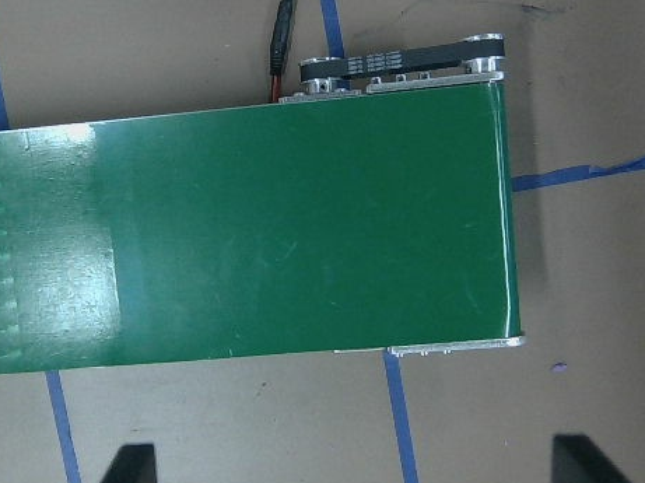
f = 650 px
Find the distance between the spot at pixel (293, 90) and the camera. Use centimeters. Roughly 44.4 cm.
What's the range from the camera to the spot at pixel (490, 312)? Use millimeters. Looks like 390 mm.
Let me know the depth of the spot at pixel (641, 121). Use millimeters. About 443 mm.
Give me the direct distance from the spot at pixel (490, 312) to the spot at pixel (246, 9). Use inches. ~10.2 in
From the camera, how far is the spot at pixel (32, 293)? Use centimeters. That's 40.1 cm.
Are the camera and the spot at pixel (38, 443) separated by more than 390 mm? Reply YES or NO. YES
